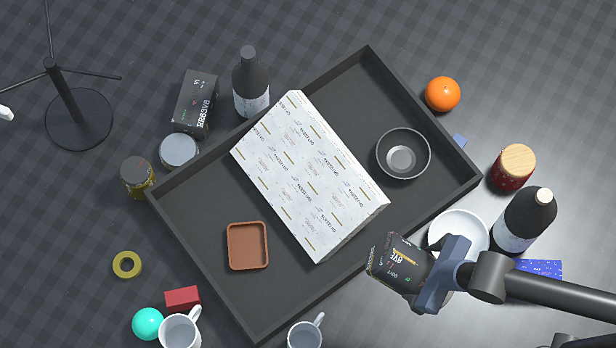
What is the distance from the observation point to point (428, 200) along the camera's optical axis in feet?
7.175

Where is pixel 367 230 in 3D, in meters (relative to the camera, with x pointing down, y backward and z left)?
(0.123, -2.162, -0.127)

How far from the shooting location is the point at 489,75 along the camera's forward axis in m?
2.287

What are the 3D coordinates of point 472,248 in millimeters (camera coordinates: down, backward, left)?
(160, -2152, -353)

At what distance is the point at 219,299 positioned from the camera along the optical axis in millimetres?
2104

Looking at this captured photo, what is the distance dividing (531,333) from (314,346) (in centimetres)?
45.6

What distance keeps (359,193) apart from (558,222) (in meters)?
0.467

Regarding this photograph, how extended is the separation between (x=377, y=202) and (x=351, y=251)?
0.564ft

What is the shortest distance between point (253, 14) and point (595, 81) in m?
0.796

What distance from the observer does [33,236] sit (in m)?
2.145

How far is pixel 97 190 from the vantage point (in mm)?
2180

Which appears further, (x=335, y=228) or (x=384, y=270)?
(x=335, y=228)

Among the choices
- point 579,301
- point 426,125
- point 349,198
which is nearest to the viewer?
point 579,301

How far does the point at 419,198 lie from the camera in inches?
86.14

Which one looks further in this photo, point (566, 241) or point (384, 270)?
point (566, 241)

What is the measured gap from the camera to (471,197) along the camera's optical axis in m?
2.194

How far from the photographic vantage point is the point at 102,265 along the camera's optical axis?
83.79 inches
